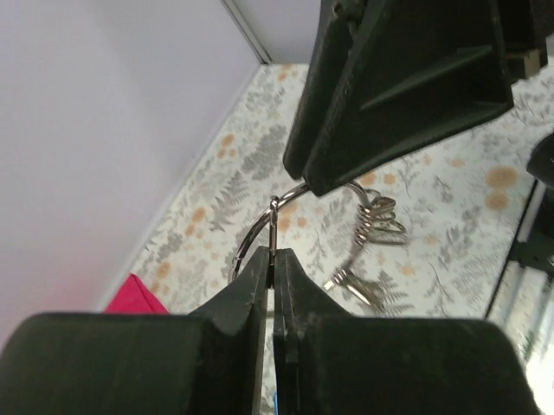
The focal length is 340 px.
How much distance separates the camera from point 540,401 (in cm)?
36.1

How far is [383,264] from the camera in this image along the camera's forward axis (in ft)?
1.695

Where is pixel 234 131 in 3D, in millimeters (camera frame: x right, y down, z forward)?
(-116, -207, 870)

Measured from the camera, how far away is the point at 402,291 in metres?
0.484

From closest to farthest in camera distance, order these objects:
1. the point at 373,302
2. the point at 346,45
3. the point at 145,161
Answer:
the point at 346,45 → the point at 373,302 → the point at 145,161

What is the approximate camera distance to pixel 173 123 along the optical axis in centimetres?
83.5

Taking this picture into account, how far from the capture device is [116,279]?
819mm

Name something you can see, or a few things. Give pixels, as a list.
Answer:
- keyring [253, 238]

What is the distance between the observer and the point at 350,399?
1.14 inches

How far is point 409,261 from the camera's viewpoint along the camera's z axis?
498 mm

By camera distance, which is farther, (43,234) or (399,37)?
(43,234)

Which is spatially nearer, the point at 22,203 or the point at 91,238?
the point at 22,203

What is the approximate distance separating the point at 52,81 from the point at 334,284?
638mm

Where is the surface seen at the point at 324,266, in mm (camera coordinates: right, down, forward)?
(75, 92, 564)

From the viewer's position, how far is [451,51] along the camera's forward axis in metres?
0.122

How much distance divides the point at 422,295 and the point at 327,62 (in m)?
0.412

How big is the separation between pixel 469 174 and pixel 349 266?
9.21 inches

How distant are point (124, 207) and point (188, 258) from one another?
212mm
